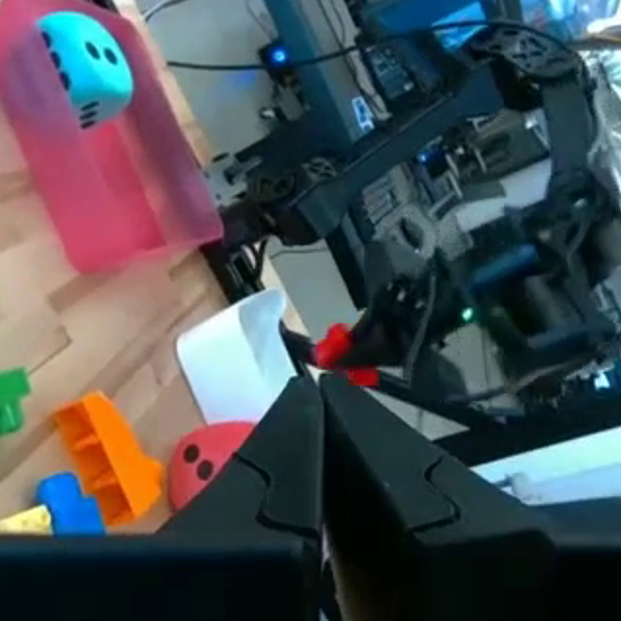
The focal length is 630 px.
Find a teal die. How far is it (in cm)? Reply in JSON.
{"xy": [92, 67], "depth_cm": 53.1}
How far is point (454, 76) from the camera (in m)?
0.674
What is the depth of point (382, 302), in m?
0.576
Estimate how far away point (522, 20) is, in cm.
114.1
